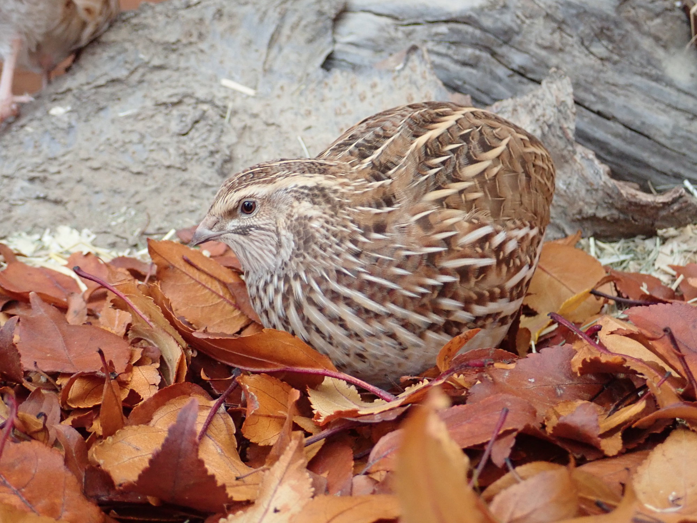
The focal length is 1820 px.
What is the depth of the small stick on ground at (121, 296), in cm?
62.1
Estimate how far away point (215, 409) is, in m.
0.592
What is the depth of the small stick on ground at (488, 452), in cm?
55.6
